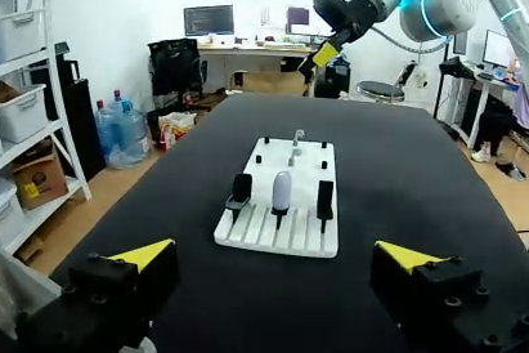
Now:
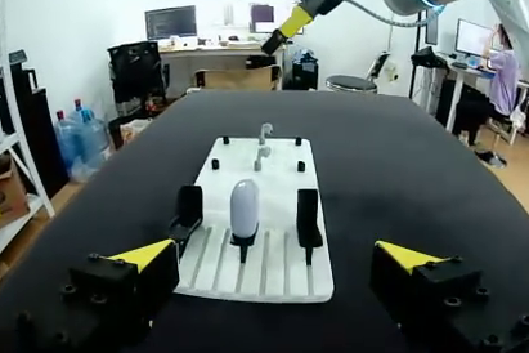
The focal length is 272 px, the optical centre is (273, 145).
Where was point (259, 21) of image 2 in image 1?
[294, 23]
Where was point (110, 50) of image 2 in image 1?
[150, 45]
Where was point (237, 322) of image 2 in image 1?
[271, 266]
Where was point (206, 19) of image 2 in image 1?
[243, 19]
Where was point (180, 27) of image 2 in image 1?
[218, 25]
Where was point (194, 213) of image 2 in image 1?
[245, 193]
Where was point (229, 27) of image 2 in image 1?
[266, 27]
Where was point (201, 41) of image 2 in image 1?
[238, 40]
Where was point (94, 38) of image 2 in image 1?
[133, 32]
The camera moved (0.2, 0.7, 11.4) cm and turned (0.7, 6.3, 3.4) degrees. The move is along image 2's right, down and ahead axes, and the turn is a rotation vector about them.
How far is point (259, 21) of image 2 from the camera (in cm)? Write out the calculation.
In image 1: (294, 23)
Lens distortion: too large to triangulate
Depth by eye ≈ 252.8 cm
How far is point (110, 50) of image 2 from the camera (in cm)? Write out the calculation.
In image 1: (150, 45)
Lens distortion: too large to triangulate
Depth by eye ≈ 177.5 cm
